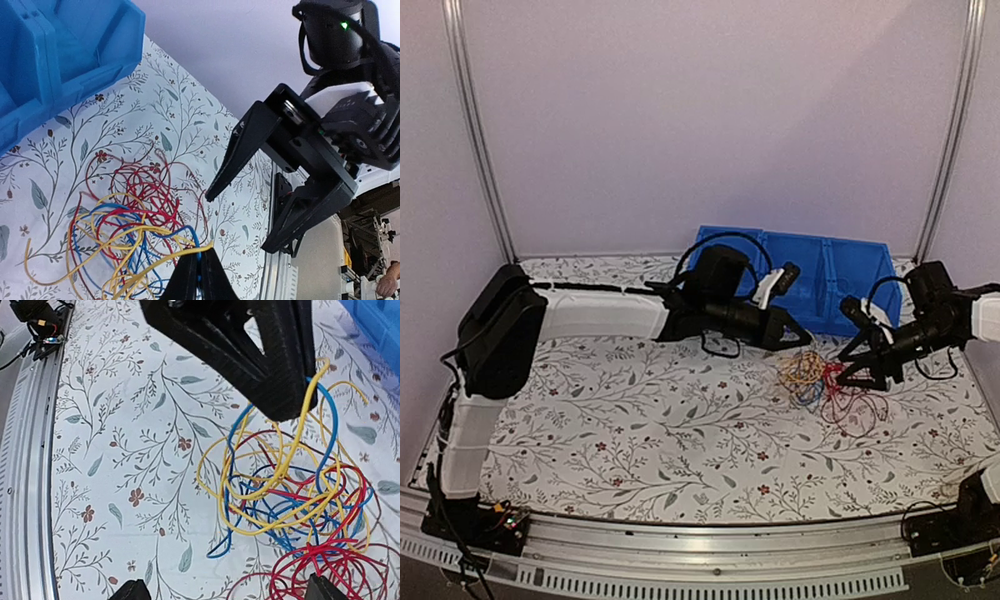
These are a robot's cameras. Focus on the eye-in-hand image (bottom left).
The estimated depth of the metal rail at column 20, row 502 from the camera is 32 cm.
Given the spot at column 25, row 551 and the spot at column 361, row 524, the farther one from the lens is the spot at column 25, row 551.
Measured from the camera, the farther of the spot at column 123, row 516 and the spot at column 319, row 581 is the spot at column 123, row 516.
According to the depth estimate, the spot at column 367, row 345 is 28 cm from the camera.
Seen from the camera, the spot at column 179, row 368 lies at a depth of 34 cm.
